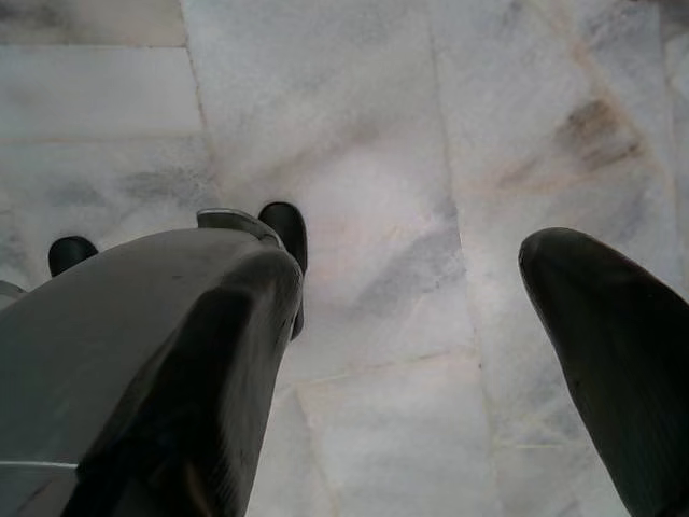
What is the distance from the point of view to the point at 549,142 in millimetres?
621

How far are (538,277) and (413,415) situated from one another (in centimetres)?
63.2

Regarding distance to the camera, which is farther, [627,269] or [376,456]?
[376,456]

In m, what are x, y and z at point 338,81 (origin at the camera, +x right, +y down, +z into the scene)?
(-0.010, -0.239, 0.595)

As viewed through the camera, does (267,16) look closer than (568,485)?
Yes

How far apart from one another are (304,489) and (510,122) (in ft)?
2.10

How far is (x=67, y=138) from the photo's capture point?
1.937 feet

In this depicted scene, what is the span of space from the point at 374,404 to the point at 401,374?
6.3 cm

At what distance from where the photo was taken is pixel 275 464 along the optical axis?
2.242ft

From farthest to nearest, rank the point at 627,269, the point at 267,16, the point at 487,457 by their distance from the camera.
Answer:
the point at 487,457
the point at 267,16
the point at 627,269

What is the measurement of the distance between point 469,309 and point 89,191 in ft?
1.86

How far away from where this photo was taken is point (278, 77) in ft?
1.94

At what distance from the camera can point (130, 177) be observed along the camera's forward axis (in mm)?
601

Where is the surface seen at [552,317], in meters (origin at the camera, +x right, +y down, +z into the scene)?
(0.043, 0.012, 0.090)

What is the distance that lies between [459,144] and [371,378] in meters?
0.37

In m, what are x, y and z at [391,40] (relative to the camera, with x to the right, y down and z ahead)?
(0.062, -0.294, 0.590)

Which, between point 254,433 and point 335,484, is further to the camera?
point 335,484

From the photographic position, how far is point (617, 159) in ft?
2.07

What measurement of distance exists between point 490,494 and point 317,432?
30.2cm

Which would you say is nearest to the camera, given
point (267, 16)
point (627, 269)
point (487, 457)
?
point (627, 269)

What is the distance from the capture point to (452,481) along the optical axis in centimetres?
69.8

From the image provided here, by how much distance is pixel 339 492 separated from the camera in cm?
69.5

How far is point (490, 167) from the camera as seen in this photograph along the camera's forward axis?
621 millimetres
